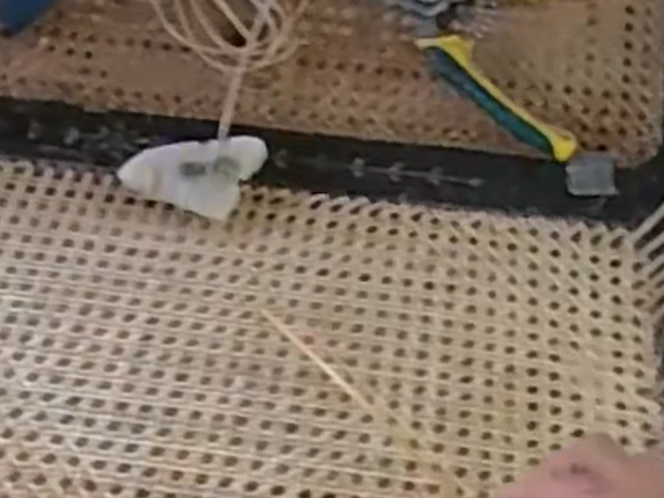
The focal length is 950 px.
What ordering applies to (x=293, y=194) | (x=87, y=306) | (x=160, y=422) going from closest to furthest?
(x=160, y=422) < (x=87, y=306) < (x=293, y=194)

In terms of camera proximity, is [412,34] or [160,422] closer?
[160,422]

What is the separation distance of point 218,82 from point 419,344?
22.4cm

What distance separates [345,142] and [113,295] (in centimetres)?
17.5

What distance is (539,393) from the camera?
51.6cm

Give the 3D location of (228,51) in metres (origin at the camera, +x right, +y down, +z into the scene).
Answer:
(-0.066, -0.129, 0.630)

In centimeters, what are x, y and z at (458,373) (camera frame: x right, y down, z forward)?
(7.0, 6.9, 52.0)

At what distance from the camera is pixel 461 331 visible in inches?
21.21

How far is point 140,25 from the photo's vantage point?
640 millimetres

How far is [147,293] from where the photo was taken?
555 millimetres

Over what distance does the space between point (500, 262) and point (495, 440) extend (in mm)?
124

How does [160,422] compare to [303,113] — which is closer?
[160,422]

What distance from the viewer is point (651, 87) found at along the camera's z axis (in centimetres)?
60.3

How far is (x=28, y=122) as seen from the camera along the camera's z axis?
0.629 metres

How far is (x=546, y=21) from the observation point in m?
0.623

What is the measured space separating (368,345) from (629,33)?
28.1 cm

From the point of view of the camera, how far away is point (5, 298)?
0.552m

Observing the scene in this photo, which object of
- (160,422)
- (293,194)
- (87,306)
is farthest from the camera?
(293,194)

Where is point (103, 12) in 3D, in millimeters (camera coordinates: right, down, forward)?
(-149, -155, 643)

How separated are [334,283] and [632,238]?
0.190 meters

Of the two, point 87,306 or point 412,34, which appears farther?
point 412,34

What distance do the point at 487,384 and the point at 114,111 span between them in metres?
0.300

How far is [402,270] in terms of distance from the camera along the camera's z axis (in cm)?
56.6
